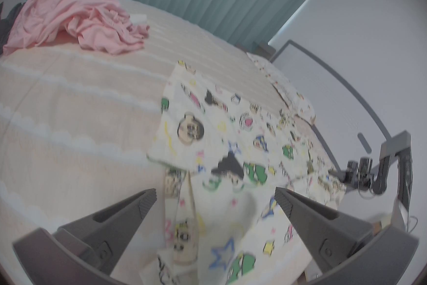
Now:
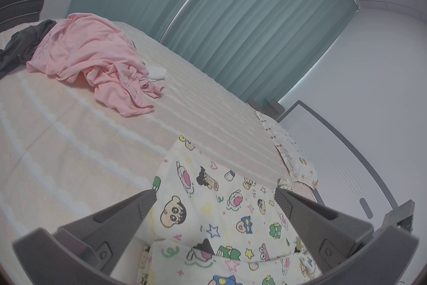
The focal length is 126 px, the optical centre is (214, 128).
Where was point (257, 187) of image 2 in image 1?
[262, 112]
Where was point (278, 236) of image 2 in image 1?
[292, 157]
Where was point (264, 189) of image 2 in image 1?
[270, 116]
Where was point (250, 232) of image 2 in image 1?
[267, 150]
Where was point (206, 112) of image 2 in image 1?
[197, 49]
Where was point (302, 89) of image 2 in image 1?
[291, 28]
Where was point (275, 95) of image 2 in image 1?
[264, 36]
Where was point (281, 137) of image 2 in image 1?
[276, 75]
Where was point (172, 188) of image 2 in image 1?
[182, 106]
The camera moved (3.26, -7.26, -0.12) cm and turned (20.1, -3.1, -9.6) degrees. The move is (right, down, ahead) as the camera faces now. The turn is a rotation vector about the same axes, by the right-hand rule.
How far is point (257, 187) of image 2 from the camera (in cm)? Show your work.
Match in image 1: (262, 112)
Lens distortion: too large to triangulate
Estimated depth: about 34.9 cm
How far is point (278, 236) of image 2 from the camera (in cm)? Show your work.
Match in image 1: (292, 157)
Lens distortion: too large to triangulate
Estimated depth: about 24.6 cm
